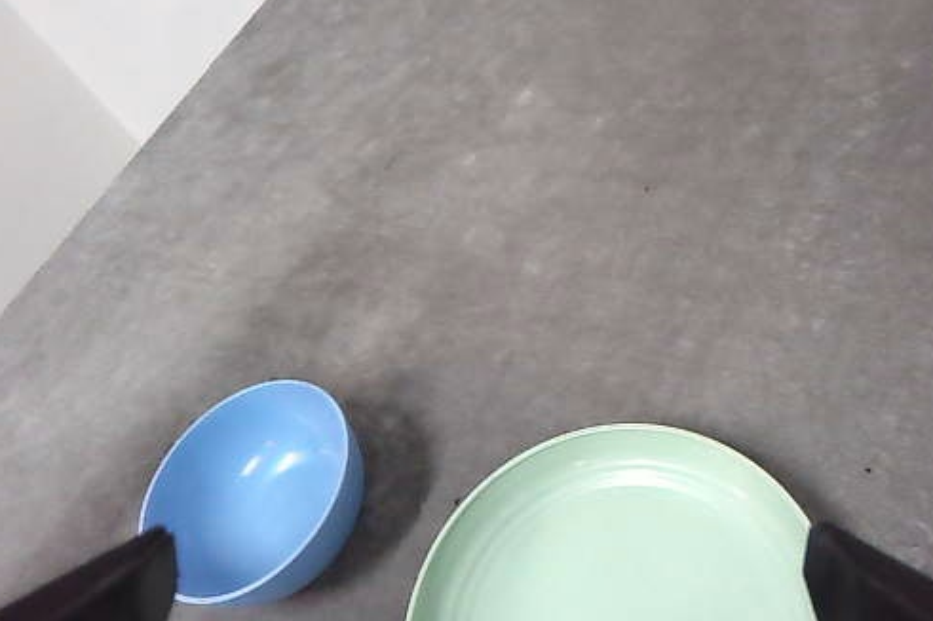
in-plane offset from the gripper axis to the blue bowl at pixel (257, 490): 14.3cm to the left; 20.1cm down.
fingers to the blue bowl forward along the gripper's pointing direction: 35.5cm.
